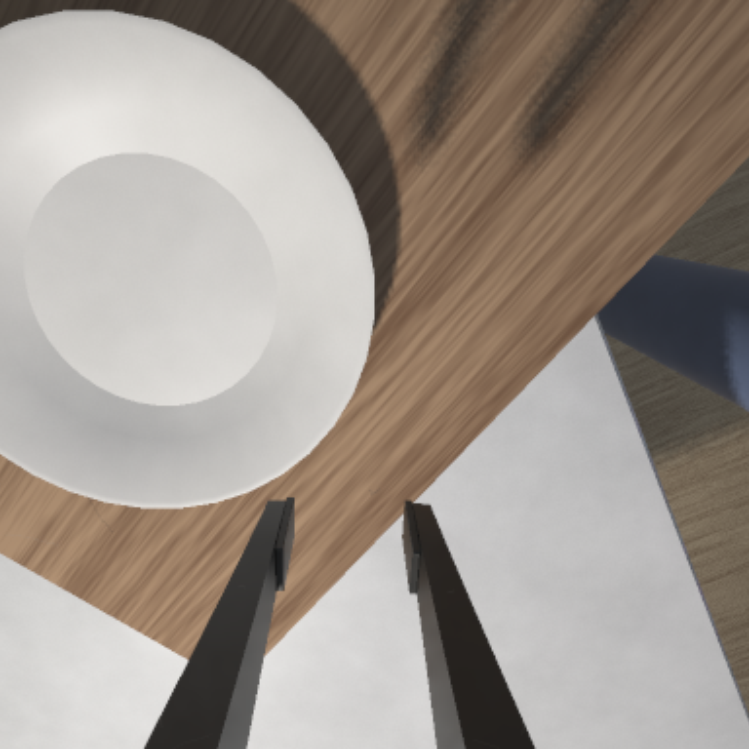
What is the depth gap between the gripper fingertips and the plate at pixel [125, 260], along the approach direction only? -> 9.0cm
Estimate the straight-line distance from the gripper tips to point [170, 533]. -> 14.8cm
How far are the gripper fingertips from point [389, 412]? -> 9.5cm
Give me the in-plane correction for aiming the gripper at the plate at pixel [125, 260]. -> left 8.8cm and up 5.5cm
